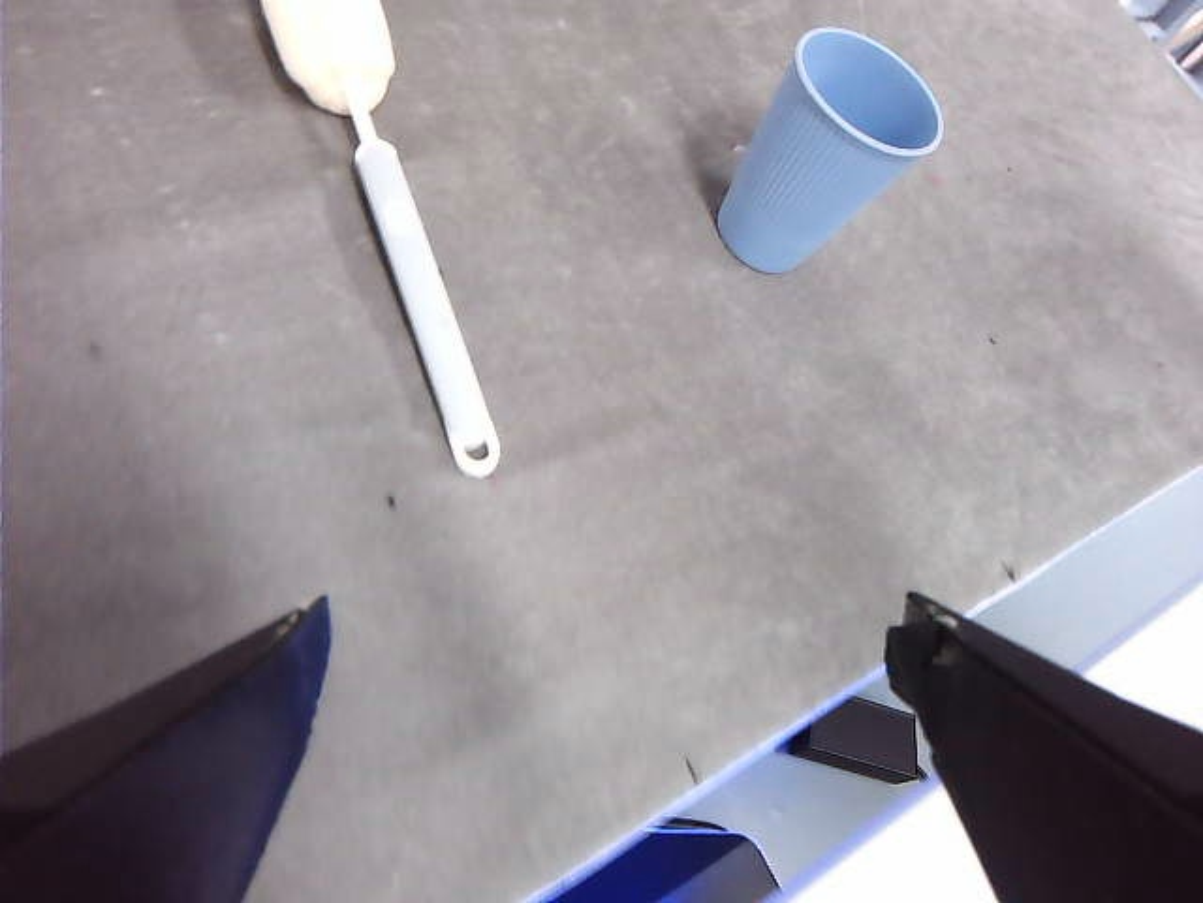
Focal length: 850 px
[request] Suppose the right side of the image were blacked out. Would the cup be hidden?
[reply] yes
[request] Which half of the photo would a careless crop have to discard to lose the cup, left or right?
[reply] right
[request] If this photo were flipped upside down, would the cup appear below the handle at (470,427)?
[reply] yes
